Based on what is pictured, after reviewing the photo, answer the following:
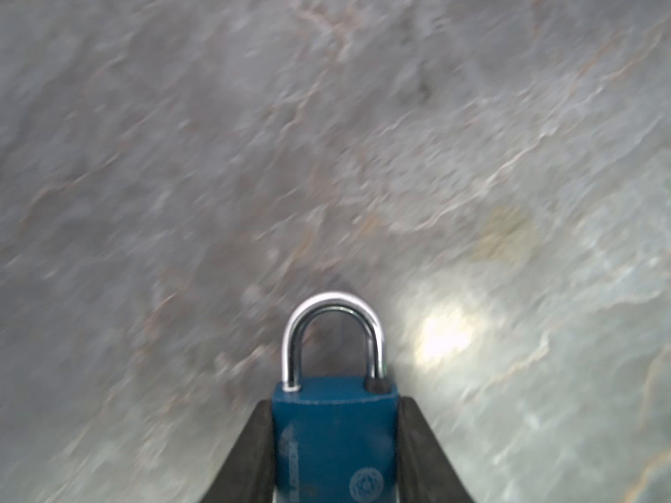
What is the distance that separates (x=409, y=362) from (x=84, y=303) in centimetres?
11.5

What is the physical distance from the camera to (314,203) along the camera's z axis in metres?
0.098

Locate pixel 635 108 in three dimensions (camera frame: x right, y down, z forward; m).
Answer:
(0.095, -0.042, 0.096)

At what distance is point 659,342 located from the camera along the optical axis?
0.337 feet

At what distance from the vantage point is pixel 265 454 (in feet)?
0.251

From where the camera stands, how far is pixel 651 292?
0.101 metres

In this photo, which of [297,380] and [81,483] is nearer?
[297,380]

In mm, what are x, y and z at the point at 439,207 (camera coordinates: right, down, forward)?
(34, -13, 98)

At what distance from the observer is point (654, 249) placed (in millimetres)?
100

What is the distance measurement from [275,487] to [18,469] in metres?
0.105

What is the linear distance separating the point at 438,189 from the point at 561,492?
11.1 cm

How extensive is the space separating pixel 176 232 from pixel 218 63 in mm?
53

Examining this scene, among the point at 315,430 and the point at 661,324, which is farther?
the point at 661,324

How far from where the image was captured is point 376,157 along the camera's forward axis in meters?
0.097

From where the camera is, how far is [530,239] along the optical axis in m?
0.099

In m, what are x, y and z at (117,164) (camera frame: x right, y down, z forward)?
(-0.073, -0.027, 0.097)

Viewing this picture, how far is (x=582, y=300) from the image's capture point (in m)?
0.101

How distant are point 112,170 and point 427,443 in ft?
0.401

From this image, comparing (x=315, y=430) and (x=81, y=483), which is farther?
(x=81, y=483)

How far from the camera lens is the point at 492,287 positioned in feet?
0.331

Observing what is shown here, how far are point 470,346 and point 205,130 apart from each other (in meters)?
0.112
